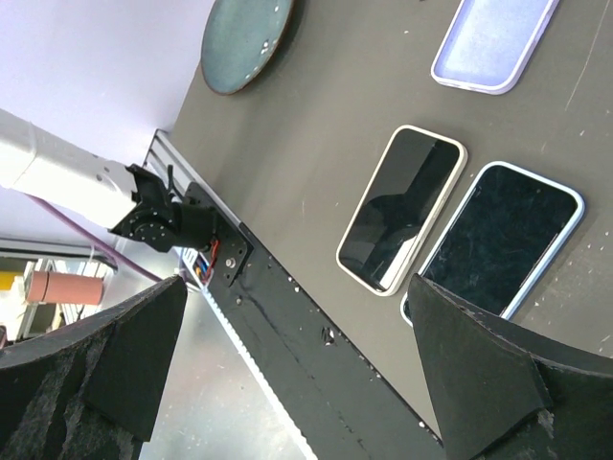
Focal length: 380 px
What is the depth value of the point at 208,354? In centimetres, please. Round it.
Somewhere near 53 centimetres.
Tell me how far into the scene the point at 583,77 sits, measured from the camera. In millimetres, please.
About 265 millimetres from the camera.
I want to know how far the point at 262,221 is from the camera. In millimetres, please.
Somewhere near 490 millimetres.
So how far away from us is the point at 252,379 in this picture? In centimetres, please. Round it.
Roughly 46 centimetres.
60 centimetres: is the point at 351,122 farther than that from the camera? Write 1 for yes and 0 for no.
0
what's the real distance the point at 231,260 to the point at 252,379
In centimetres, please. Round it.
Roughly 15 centimetres in a straight line.
